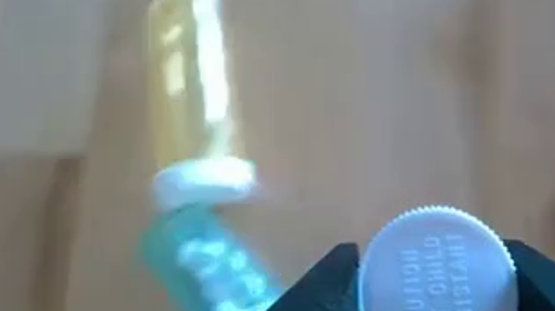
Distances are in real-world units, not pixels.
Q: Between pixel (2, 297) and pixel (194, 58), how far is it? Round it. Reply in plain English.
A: About 9 cm apart.
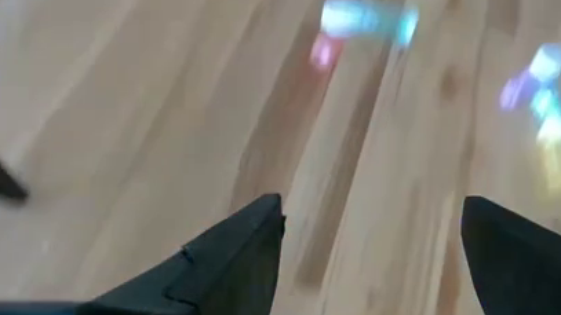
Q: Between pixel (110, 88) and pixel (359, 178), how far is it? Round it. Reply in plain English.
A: About 20 cm apart.
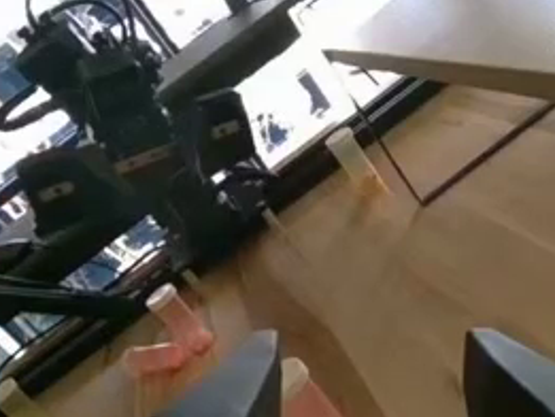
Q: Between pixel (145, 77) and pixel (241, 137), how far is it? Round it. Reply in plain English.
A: About 10 cm apart.
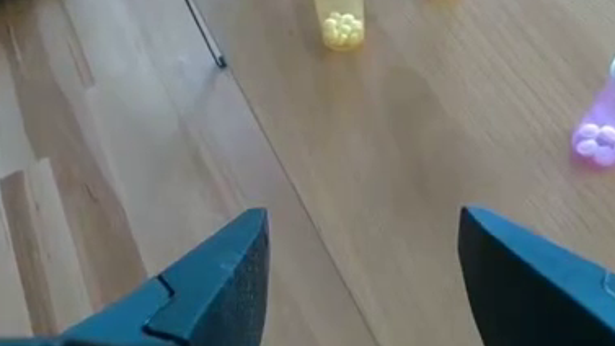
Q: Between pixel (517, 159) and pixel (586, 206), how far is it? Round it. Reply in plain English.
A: About 3 cm apart.
